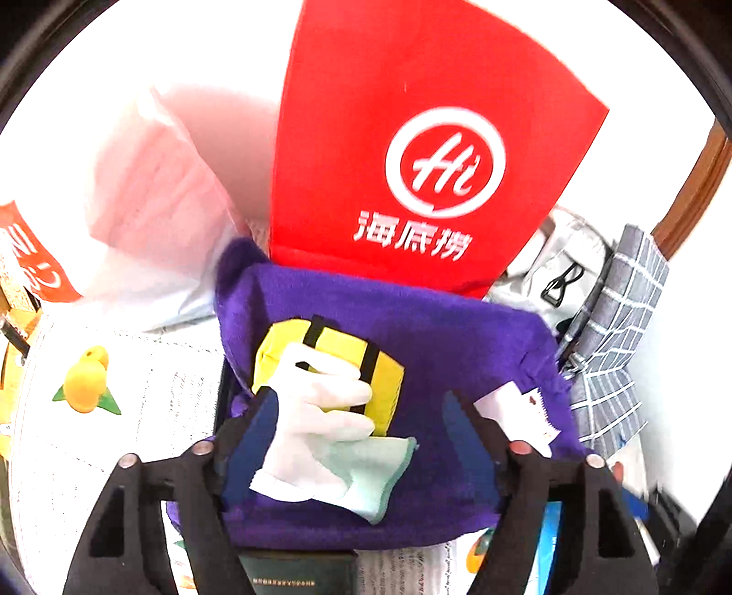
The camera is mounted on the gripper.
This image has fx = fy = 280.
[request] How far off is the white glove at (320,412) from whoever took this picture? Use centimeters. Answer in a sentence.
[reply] The camera is separated from the white glove at (320,412) by 15.3 cm.
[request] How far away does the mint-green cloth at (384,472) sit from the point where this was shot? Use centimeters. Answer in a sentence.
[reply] The camera sees the mint-green cloth at (384,472) at a depth of 17.1 cm.
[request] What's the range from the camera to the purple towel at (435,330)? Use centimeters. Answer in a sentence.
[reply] Relative to the camera, the purple towel at (435,330) sits at a depth of 27.3 cm.
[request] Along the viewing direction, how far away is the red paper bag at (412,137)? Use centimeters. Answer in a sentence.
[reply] The red paper bag at (412,137) is at a depth of 14.7 cm.
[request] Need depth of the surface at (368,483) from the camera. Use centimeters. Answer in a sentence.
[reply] From where the picture was taken, the surface at (368,483) is about 16.6 cm away.
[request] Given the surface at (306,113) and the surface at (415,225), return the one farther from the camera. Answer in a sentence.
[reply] From the camera's viewpoint, the farther of the surface at (306,113) and the surface at (415,225) is the surface at (415,225).
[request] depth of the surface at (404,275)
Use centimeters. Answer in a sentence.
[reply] The camera's distance to the surface at (404,275) comes out to 24.8 cm.
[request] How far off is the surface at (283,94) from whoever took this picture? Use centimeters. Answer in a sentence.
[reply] Measured from the camera, the surface at (283,94) is 12.2 cm away.
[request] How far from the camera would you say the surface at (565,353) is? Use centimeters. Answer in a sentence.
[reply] The surface at (565,353) lies at roughly 28.9 cm from the camera.
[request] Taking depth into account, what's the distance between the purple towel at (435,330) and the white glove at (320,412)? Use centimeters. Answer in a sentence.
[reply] Going straight from the purple towel at (435,330) to the white glove at (320,412) covers 15.9 cm.
